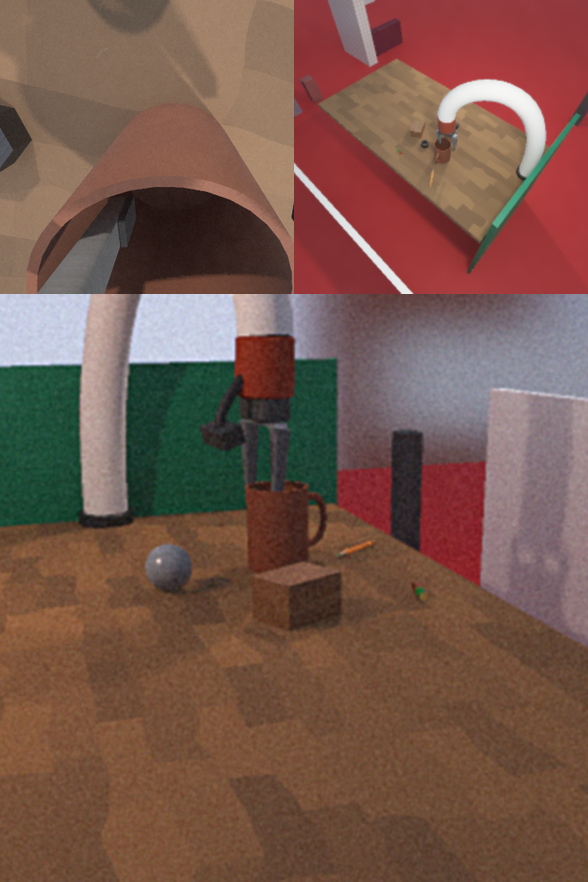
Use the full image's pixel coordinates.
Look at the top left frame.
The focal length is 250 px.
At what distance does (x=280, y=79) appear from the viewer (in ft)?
0.49

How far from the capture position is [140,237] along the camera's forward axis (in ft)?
0.50

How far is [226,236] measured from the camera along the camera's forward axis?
0.434 feet

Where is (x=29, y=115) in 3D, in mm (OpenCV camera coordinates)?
(-74, -20, 178)

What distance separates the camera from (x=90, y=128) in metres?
0.18

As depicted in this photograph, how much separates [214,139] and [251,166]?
85 millimetres

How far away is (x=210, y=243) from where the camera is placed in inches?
5.48

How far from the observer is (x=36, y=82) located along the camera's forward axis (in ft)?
0.56

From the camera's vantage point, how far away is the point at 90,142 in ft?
0.59

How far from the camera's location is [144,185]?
0.209 feet

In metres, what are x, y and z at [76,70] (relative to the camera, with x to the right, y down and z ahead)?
(-0.042, -0.047, 0.164)

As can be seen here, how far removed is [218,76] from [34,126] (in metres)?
0.12
